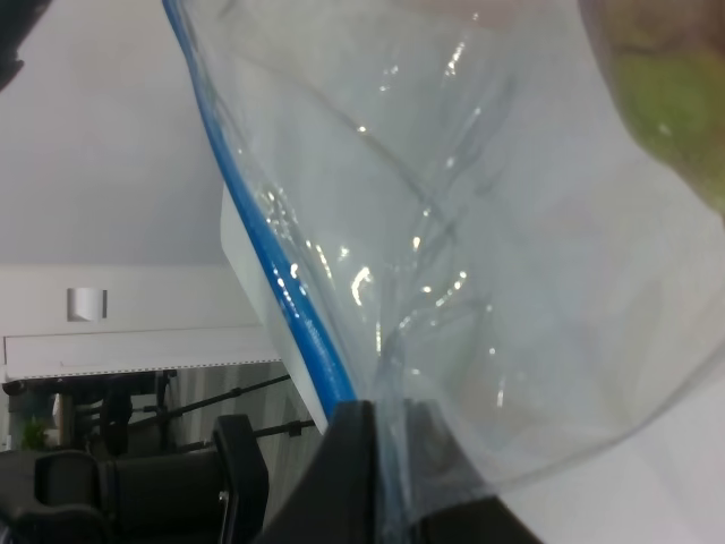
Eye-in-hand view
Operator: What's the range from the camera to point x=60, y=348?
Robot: ~1.287 metres
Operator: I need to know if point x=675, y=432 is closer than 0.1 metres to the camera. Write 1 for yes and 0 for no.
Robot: 0
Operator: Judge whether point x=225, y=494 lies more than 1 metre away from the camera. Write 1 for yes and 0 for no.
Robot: 0
